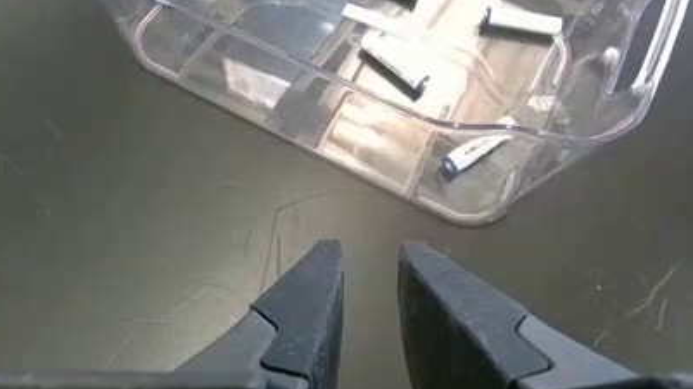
<question>Someone faces the lens and wants the white battery near (507, 18). Starting from the silvery-white battery near (379, 45), which way should they reach, their left or right?
a. left
b. right</question>
<answer>a. left</answer>
<question>If the silvery-white battery near (379, 45) were pushed sideways until it fit snugly against the white battery near (507, 18), which way would it travel in the photo, right or left?
a. right
b. left</question>
<answer>a. right</answer>
